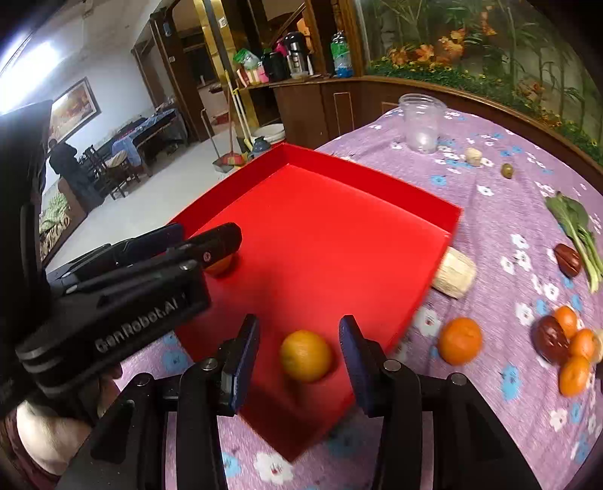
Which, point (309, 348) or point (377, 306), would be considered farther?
point (377, 306)

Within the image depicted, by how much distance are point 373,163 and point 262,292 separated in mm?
243

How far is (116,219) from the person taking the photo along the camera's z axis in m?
2.144

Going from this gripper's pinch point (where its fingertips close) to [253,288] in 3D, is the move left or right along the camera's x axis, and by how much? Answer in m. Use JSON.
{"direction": "left", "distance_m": 0.039}

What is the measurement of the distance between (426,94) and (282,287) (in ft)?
4.247

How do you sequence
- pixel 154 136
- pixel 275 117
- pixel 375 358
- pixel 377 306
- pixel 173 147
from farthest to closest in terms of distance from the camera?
pixel 173 147
pixel 154 136
pixel 275 117
pixel 377 306
pixel 375 358

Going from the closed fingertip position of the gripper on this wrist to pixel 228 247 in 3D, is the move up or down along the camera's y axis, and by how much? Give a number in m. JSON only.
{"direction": "up", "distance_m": 0.044}

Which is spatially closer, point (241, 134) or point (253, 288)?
point (253, 288)

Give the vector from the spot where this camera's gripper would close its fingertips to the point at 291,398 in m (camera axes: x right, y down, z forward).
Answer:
(-0.006, 0.056, 0.006)

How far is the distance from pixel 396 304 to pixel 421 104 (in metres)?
0.308

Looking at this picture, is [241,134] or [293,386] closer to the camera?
[293,386]

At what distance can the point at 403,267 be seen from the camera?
18.2 centimetres

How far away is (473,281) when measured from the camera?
0.159 meters

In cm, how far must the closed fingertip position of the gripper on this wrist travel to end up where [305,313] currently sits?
4.4

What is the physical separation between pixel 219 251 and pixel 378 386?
100mm

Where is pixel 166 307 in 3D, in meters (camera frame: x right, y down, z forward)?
(-0.045, 0.016, 0.069)

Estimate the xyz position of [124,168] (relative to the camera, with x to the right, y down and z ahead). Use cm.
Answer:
(-248.5, -130.4, 242.1)

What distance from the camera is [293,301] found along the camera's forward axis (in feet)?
0.591

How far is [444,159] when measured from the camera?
283 millimetres

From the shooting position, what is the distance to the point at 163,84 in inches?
109.69

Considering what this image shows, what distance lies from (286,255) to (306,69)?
1.706m

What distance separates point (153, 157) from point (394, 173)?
3893mm

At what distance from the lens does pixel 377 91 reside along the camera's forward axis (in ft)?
3.340

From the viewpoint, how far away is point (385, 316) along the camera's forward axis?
16.0cm

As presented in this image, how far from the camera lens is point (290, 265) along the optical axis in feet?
0.661

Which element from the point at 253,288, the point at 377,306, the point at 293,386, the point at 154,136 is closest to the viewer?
the point at 293,386

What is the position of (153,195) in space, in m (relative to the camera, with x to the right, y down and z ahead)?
(-1.651, -0.735, 2.206)
